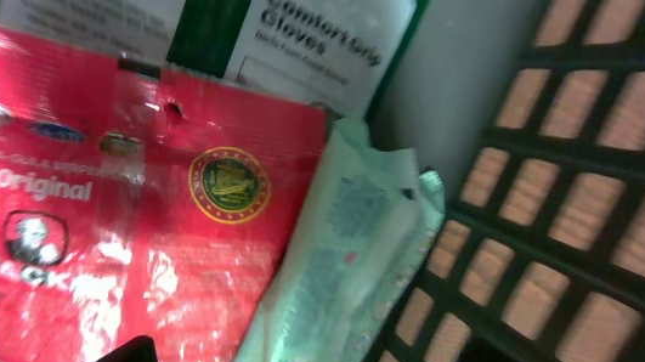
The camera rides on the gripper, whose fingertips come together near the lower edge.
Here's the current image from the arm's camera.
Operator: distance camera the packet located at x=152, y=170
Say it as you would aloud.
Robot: twelve centimetres
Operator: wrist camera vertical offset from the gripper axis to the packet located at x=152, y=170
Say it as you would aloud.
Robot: three centimetres up
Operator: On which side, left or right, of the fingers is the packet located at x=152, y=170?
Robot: left
